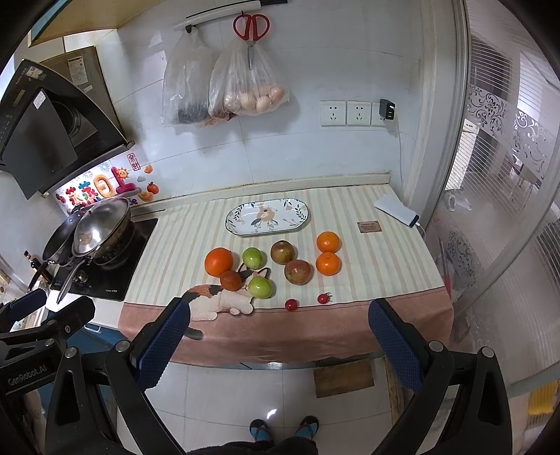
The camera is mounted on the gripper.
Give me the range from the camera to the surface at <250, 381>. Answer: 103.3 cm.
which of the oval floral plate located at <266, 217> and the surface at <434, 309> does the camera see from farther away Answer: The oval floral plate located at <266, 217>.
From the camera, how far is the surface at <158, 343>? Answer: 7.7 cm.
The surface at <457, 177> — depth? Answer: 52.1 cm.
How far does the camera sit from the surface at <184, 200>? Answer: 86.1 cm.
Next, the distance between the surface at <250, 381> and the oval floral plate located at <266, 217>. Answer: 94.4 cm.
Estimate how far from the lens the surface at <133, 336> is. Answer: 50.7 cm.
